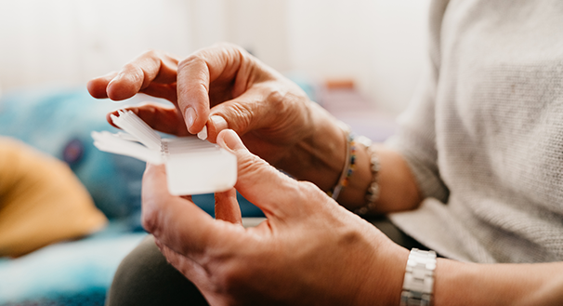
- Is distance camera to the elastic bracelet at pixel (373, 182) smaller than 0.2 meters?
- no
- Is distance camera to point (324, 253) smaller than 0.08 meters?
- no
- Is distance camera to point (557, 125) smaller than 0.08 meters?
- no
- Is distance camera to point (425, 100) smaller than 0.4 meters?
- yes
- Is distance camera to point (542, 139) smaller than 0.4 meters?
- yes
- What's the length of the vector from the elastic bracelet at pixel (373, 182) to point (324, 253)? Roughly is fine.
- 14 centimeters
